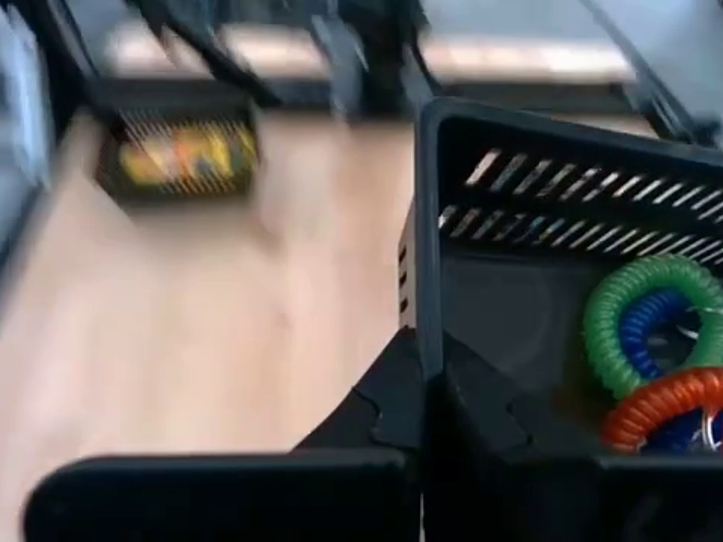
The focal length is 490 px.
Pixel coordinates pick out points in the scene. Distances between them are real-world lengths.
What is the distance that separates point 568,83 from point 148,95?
21.29 inches

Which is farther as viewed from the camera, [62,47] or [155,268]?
[62,47]

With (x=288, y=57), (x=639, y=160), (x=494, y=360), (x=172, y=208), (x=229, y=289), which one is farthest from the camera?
(x=288, y=57)

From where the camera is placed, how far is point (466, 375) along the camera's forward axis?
8.0 cm

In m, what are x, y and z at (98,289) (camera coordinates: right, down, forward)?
(-0.228, 0.016, 0.433)

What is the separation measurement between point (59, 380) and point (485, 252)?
1.168 feet

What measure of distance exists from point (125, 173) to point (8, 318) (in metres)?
0.166

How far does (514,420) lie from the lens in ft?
0.213

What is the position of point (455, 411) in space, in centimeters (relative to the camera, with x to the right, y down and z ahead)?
(1.5, 2.2, 7.5)

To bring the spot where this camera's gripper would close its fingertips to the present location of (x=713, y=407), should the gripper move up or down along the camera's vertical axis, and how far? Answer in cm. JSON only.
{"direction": "down", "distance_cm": 2.3}

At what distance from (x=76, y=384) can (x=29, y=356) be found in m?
0.049

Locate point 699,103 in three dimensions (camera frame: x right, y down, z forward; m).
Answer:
(1.579, -0.783, 2.202)

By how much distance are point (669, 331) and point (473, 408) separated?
146mm

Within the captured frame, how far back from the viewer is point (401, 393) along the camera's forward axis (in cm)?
7.4

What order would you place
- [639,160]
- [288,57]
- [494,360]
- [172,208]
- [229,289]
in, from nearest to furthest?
[639,160]
[494,360]
[229,289]
[172,208]
[288,57]

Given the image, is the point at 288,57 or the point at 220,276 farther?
the point at 288,57

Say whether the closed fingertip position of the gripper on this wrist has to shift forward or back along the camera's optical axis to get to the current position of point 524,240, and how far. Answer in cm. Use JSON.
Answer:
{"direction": "forward", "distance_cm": 6.1}

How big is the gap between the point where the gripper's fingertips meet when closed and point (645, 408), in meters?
0.083

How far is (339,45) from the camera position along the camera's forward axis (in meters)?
0.603

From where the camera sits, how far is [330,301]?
43.8 cm

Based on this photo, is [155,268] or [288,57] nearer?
[155,268]

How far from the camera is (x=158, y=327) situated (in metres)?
0.413

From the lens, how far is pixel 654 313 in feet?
0.551

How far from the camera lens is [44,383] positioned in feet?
1.241

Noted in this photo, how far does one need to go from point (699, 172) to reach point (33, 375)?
440mm

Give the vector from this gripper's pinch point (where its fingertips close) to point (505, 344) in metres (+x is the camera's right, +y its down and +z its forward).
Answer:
(0.034, 0.007, 0.054)

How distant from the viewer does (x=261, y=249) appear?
0.470m
